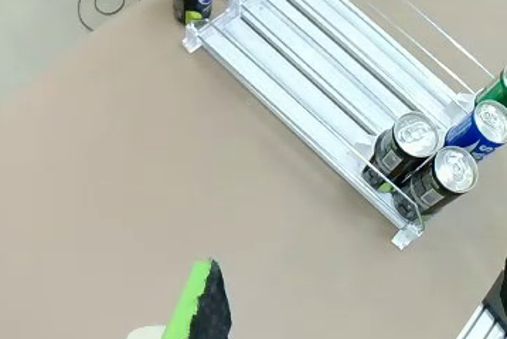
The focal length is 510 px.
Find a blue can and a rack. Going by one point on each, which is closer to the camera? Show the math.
Blue can: pixel (487, 126), depth ≈ 53.3 cm
Rack: pixel (330, 73), depth ≈ 67.5 cm
Depths: 53.3 < 67.5
Answer: blue can
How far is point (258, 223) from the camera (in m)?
0.57
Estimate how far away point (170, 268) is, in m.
0.52
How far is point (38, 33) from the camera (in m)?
1.51
